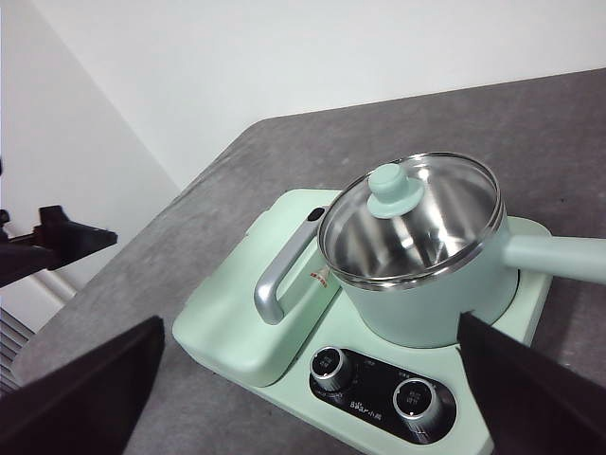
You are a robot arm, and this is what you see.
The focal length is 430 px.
Measure the gap from the fingertips to the lid @ (434, 203). Tell me briefly.
0.25 metres away.

